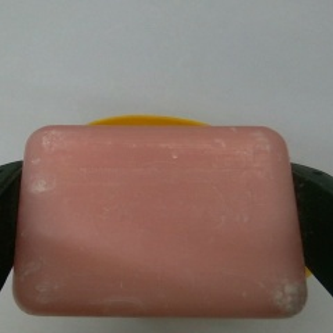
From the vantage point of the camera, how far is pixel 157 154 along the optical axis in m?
0.08

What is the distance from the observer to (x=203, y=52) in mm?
235

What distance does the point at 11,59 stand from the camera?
0.777ft

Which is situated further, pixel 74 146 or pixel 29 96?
pixel 29 96

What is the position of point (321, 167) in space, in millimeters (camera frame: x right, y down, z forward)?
(93, 0, 197)

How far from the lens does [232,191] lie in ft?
0.27

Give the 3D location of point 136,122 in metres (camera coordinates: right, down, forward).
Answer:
(-0.015, -0.021, 0.146)

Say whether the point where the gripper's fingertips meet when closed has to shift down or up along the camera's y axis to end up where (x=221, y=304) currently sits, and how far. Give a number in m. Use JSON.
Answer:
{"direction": "down", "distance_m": 0.025}

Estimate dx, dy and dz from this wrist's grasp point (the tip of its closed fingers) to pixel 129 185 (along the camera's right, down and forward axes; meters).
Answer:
(-0.004, -0.004, -0.032)

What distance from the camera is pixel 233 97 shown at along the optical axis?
218 millimetres

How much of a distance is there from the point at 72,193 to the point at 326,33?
24.0cm

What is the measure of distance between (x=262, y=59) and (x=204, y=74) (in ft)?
0.14

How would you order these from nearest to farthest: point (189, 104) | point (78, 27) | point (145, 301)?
point (145, 301)
point (189, 104)
point (78, 27)

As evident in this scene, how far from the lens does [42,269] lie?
7.3 centimetres

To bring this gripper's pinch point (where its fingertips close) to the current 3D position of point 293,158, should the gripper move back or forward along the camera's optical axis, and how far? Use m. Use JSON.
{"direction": "forward", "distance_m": 0.087}

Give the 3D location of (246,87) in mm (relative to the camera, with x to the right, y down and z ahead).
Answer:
(55, -55, 221)

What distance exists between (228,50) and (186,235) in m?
0.19

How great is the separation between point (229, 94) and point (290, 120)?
0.04 meters

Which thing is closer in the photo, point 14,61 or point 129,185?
point 129,185

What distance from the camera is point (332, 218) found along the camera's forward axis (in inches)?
3.16

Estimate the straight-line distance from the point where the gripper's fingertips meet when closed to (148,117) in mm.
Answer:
47

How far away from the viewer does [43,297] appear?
7.1 cm

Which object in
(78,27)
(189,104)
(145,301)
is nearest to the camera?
(145,301)

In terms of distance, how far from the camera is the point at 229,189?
8.3cm

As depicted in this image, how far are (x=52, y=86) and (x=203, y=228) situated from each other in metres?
0.19

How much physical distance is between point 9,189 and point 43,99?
0.16 metres

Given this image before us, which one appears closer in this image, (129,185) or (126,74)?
(129,185)
